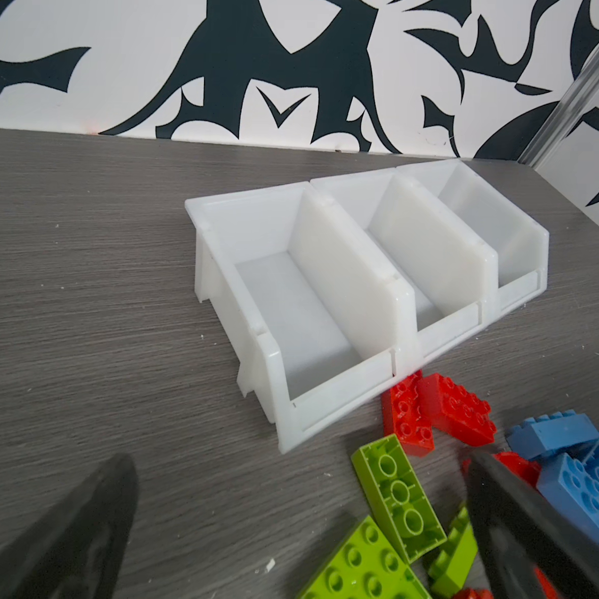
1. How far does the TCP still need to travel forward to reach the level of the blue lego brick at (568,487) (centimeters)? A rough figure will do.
Around 10 centimeters.
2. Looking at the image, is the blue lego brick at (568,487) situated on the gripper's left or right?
Right.
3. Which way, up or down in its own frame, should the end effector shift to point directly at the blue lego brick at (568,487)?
Down.
